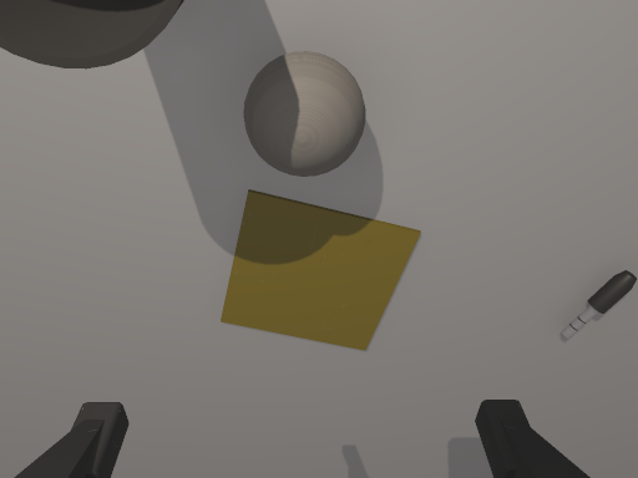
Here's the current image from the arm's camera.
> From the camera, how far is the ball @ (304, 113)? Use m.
0.195 metres
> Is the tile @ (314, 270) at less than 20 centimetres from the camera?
no
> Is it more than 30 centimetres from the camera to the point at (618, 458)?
yes
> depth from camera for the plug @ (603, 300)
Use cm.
30.7 centimetres
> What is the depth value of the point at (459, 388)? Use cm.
37.4 centimetres
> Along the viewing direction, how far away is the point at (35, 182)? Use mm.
276 millimetres
